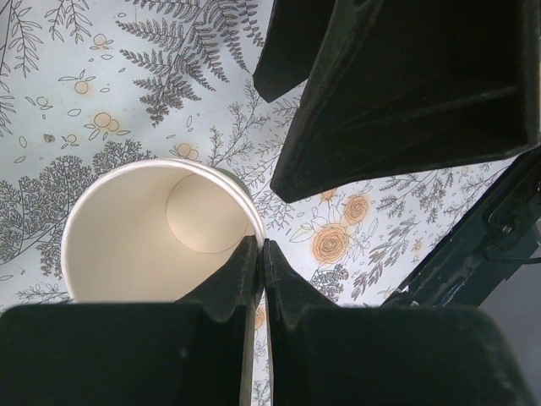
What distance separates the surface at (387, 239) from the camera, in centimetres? 34.7 cm
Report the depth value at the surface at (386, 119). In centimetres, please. 9.3 cm
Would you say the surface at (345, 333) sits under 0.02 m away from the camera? no
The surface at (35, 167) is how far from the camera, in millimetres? 227 mm
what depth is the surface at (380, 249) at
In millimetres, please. 348 mm
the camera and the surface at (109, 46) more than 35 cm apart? no
